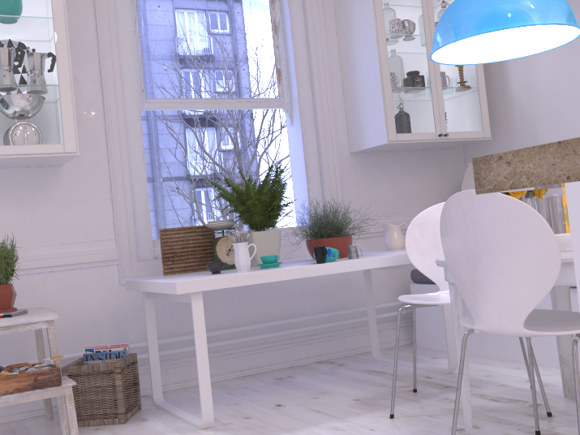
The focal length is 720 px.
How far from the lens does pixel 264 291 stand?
166 inches

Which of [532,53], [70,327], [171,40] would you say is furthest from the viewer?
[171,40]

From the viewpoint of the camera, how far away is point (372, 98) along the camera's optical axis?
4.31 meters

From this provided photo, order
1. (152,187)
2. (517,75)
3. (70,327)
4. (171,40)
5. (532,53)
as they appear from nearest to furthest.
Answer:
(532,53) → (70,327) → (171,40) → (517,75) → (152,187)

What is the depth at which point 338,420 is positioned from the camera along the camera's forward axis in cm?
293

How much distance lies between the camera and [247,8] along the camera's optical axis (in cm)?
445

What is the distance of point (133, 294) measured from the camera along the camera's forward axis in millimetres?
3826

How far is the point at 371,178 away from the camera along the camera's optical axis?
463 cm

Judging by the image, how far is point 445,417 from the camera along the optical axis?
2.84 metres

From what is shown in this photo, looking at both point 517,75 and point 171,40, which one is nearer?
point 171,40

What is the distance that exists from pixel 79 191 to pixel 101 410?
115 cm

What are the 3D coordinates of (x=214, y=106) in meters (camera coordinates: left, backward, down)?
(0.45, -4.28, -0.66)

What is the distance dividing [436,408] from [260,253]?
112 centimetres

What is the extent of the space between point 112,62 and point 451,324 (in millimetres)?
2242

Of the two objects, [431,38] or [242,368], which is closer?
[242,368]

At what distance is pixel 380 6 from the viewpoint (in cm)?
426

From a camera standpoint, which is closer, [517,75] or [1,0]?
[1,0]

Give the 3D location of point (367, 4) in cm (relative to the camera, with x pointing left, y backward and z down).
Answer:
(-46, -428, -127)

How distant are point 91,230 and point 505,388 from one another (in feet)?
7.10

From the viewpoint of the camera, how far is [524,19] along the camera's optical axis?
101 inches

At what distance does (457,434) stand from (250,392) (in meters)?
1.27

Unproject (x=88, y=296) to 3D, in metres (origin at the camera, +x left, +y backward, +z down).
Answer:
(1.05, -3.71, 0.41)

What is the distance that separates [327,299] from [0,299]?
6.64 feet
